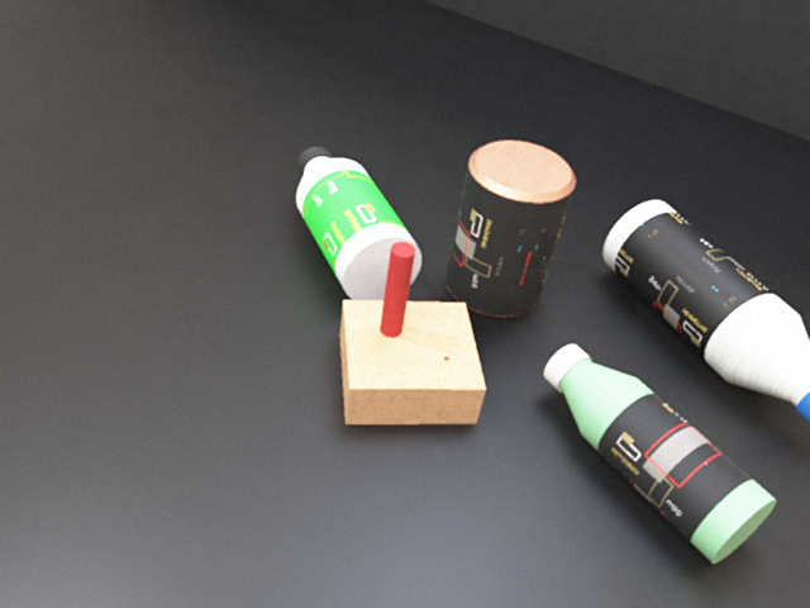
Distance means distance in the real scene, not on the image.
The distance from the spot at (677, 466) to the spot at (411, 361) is 16.7 centimetres.
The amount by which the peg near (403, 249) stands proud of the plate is 6.6 centimetres.
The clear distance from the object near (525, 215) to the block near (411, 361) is 2.9 centimetres.
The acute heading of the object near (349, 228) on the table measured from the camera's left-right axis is 66°.
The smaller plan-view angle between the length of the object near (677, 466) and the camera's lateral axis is 55°.
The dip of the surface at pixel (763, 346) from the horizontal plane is 53°.
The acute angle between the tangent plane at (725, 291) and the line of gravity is 60°.
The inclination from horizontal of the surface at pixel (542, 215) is 90°.
